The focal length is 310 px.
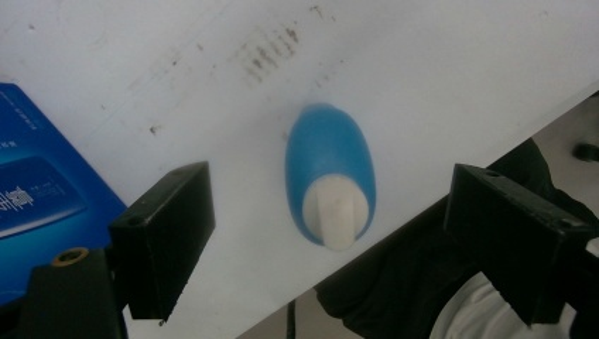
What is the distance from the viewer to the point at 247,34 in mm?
309

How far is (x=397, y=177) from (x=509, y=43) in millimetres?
173

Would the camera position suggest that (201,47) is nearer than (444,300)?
Yes

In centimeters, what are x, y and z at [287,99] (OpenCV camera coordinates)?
(-1.3, -7.4, 32.3)

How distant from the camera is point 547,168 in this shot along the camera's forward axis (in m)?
0.443

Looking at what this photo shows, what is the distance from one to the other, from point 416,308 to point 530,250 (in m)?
0.441

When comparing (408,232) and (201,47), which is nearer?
(201,47)

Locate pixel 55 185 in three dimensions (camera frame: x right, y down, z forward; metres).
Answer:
(-0.230, 0.015, 0.286)

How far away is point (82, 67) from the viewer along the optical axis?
32.0cm

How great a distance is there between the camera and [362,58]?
0.312m

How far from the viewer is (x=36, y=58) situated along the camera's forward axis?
31.8 cm

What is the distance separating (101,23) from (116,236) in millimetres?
334

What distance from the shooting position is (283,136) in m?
0.332

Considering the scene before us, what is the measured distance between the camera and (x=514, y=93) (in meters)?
0.316

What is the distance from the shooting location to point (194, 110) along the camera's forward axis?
328 mm

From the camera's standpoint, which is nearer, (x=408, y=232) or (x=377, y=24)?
(x=377, y=24)

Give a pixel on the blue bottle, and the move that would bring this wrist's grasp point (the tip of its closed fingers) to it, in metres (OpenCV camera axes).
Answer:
[329,165], offset (0.007, -0.010, 0.052)

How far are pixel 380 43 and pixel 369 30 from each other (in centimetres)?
1.7
